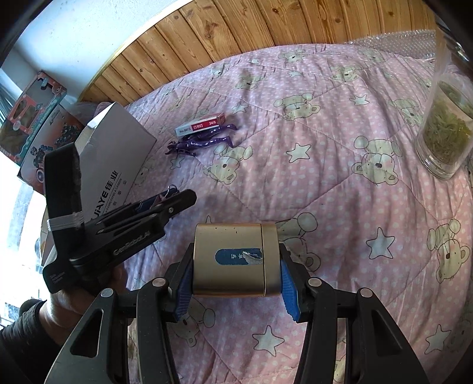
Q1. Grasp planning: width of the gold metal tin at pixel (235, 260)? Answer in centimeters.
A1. It's about 4.9 cm across.

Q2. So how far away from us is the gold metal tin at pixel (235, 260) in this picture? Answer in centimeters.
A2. Roughly 9.9 cm from the viewpoint.

